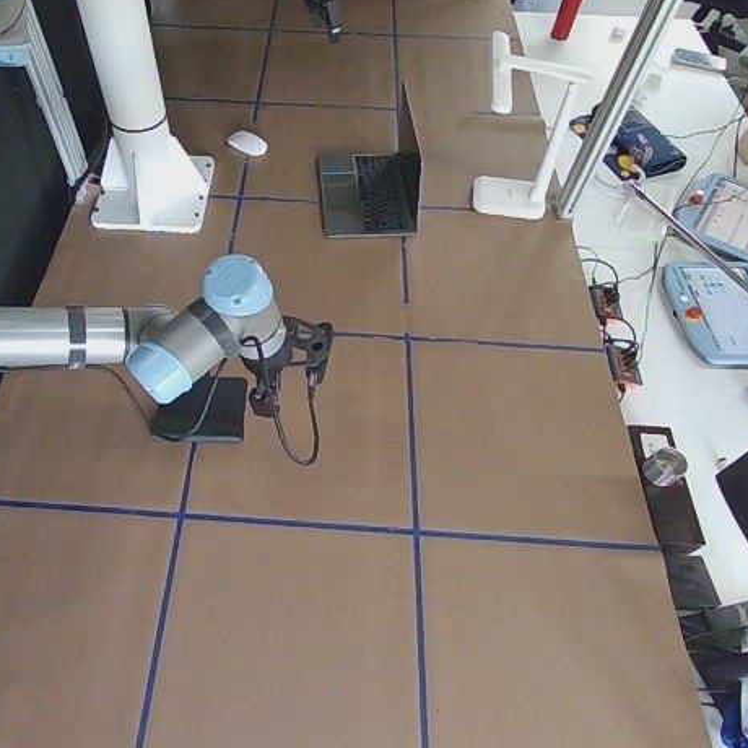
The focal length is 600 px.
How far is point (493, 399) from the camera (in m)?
1.158
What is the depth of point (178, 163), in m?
1.399
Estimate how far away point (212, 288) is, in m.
0.690
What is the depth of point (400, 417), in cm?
113.3
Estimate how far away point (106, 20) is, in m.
1.085
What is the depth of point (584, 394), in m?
1.164
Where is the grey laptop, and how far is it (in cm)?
(379, 192), 149.5 cm
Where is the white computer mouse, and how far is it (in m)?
(251, 143), 1.571 m
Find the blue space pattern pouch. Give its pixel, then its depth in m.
(638, 148), 1.719 m
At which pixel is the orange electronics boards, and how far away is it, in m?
(623, 356), 1.290 m
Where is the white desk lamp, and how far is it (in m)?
(491, 197), 1.454 m
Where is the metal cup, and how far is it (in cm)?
(667, 465), 109.2 cm
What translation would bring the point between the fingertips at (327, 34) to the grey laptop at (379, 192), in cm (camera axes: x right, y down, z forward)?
13.5, 33.8, 10.6
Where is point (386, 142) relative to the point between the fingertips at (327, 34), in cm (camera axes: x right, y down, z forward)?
17.0, 16.9, 23.0
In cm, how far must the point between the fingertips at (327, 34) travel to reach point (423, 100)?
45.0
